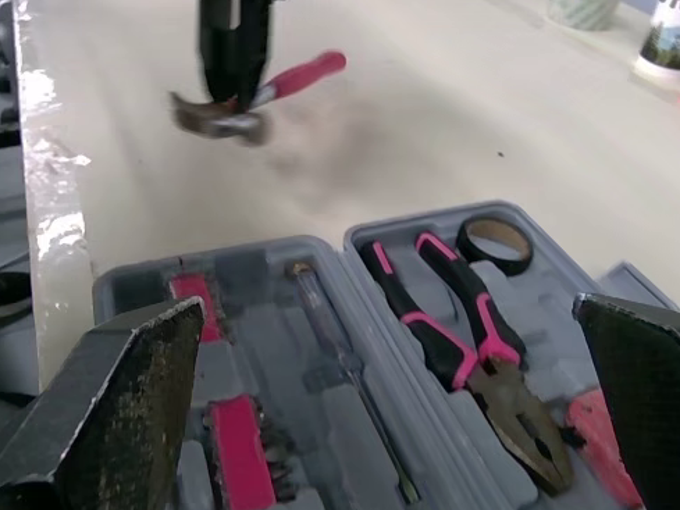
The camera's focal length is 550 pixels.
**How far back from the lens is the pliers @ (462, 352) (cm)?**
It's roughly 24.6cm from the lens.

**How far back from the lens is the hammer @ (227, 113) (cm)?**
It's roughly 35.0cm from the lens.

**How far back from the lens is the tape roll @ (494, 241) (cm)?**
It's roughly 32.3cm from the lens.

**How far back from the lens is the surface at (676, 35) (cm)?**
It's roughly 55.3cm from the lens.

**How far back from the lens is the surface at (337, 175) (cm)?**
It's roughly 39.0cm from the lens.

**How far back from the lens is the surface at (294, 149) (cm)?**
It's roughly 40.9cm from the lens.

